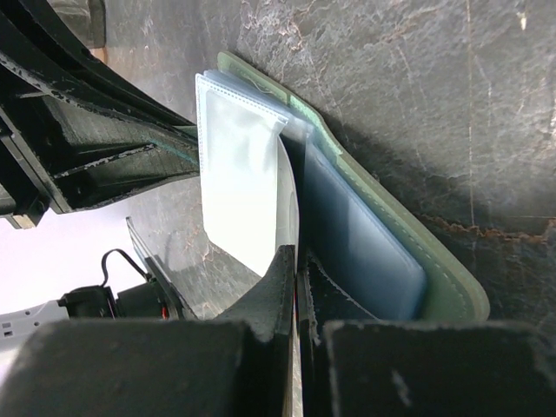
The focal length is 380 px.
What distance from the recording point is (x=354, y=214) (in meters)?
0.118

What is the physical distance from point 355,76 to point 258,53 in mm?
60

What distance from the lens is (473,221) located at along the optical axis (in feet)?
0.291

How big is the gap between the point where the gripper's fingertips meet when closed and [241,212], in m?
0.047

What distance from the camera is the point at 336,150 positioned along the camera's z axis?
0.400ft

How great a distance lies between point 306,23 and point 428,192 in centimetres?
7.0

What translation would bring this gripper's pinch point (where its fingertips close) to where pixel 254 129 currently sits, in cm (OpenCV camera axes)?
(-1.7, -5.0, 0.5)

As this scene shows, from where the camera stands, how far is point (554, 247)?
0.074m

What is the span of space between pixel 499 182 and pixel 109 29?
44.5 centimetres

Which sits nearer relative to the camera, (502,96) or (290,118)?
(502,96)

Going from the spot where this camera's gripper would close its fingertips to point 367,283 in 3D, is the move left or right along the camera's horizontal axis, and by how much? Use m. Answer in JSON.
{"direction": "right", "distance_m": 0.021}

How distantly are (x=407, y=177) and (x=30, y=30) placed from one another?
0.568 ft

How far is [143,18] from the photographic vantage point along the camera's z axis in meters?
0.289

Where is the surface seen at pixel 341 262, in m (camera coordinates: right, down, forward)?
(0.022, 0.019, 0.129)

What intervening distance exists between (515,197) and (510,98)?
0.069ft

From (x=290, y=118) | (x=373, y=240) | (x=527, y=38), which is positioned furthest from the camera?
(x=290, y=118)

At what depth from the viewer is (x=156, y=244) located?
0.558 meters

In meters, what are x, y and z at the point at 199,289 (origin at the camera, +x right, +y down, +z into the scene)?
(-0.080, 0.083, 0.390)

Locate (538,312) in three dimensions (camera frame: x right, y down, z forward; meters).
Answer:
(0.059, 0.023, 0.081)

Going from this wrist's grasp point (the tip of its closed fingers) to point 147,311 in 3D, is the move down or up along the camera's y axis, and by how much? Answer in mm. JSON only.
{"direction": "down", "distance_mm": 133}

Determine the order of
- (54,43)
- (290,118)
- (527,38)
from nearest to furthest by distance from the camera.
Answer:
(527,38), (290,118), (54,43)

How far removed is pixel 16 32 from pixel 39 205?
78 mm

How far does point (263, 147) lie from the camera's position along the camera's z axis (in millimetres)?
155

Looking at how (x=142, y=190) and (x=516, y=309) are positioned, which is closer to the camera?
(x=516, y=309)

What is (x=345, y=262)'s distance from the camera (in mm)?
127

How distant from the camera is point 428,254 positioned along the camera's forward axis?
0.316ft

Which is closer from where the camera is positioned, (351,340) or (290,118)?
(351,340)
